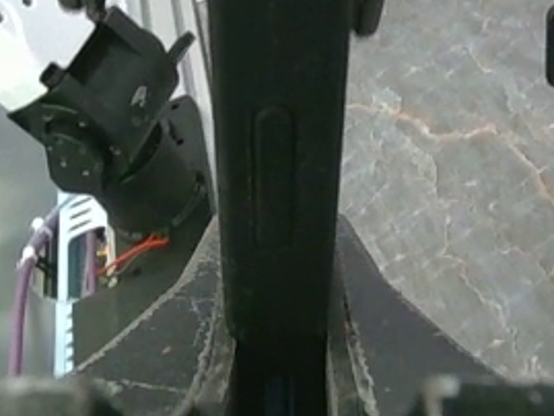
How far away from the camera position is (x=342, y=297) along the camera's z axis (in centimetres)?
10.4

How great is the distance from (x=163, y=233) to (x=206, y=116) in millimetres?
117

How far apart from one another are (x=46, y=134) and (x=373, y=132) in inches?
8.26

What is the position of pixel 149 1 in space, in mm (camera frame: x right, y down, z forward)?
(-118, -191, 731)

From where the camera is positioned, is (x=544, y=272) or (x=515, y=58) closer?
(x=544, y=272)

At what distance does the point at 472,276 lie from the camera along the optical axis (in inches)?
17.33

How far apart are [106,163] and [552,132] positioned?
264 mm

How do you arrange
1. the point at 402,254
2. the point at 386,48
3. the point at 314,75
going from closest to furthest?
the point at 314,75
the point at 402,254
the point at 386,48

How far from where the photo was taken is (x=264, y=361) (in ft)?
0.311

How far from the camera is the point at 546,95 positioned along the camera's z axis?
0.495 m

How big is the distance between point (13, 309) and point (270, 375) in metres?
0.475

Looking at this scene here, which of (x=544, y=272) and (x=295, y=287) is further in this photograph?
(x=544, y=272)

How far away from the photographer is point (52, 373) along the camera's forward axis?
0.506m

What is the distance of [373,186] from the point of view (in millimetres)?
503

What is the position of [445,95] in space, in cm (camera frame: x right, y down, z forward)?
(11.2, -7.4, 52.6)

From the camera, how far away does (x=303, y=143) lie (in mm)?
76

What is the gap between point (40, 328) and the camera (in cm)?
53.3

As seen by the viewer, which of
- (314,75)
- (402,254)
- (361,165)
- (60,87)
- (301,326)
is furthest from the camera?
(361,165)

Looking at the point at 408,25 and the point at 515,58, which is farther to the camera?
the point at 408,25

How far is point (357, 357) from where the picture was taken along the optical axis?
8.6 cm

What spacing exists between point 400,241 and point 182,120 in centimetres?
20.9

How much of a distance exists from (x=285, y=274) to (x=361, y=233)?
402mm

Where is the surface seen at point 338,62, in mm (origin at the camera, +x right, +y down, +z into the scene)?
(5, -13, 70)
